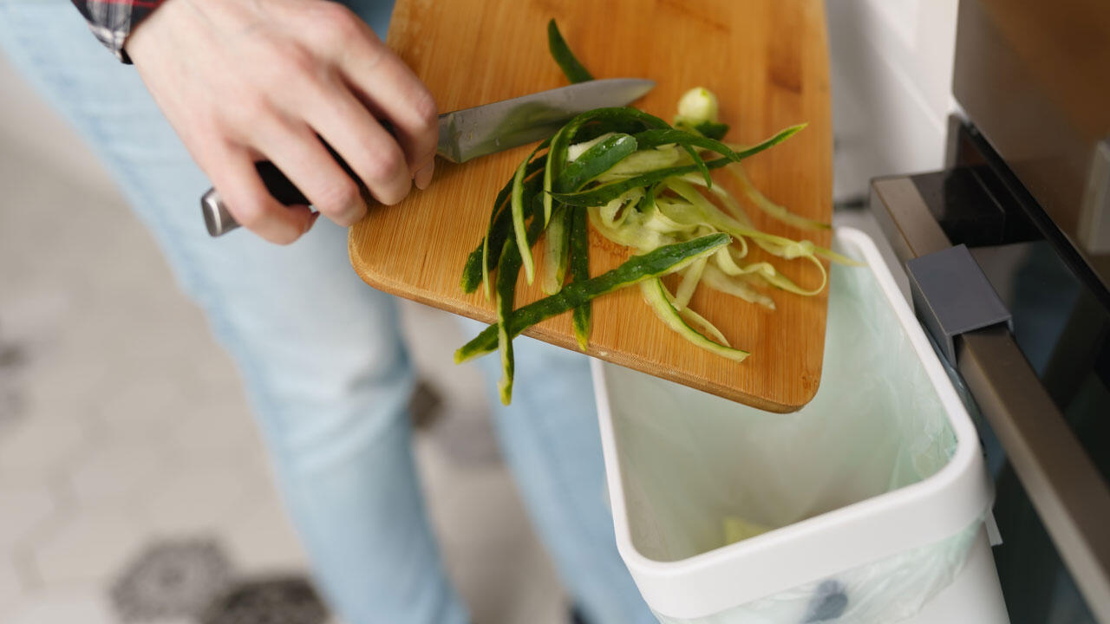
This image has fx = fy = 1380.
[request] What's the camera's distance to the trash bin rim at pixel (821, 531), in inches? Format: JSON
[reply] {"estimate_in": 24}
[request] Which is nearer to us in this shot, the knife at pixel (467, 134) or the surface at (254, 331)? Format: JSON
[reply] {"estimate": "knife at pixel (467, 134)"}
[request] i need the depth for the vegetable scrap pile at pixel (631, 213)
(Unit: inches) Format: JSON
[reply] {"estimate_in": 28}
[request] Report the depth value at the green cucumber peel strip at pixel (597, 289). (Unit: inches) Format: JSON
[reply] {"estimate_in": 28}
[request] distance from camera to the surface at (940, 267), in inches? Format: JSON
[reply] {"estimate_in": 26}
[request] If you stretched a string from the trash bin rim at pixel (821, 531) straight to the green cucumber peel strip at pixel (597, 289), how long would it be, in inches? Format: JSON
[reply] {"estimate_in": 7}
